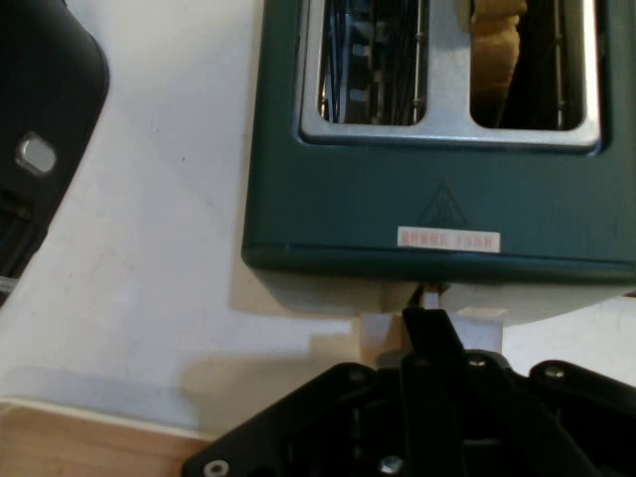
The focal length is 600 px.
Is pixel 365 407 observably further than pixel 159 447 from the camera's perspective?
No

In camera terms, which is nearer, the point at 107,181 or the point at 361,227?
the point at 361,227

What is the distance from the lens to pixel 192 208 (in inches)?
13.93

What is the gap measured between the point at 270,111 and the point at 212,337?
178mm

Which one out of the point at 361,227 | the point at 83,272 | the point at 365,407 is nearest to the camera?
the point at 365,407

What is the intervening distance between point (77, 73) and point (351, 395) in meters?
0.283

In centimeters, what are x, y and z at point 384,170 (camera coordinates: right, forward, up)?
(2.0, 18.5, 2.1)

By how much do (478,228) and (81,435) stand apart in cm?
24.8

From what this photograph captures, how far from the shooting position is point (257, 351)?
333 mm

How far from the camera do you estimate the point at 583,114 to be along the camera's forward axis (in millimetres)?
185

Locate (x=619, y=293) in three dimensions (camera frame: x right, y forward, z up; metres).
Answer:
(0.095, 0.191, -0.018)

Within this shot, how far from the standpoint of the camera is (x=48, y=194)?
34.3 cm

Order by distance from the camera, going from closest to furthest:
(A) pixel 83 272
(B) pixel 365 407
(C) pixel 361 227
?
(B) pixel 365 407, (C) pixel 361 227, (A) pixel 83 272

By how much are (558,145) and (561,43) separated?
4.3 cm

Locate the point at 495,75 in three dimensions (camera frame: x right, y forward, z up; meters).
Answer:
(0.059, 0.203, 0.055)

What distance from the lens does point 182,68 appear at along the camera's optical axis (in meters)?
0.374

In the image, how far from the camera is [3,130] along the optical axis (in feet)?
0.967

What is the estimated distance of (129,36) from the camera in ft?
1.250

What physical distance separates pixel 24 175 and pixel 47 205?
3.0cm

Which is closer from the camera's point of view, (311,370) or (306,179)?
(306,179)

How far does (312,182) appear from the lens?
0.610 feet

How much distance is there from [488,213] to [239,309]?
0.191 metres

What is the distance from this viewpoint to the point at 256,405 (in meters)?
0.326
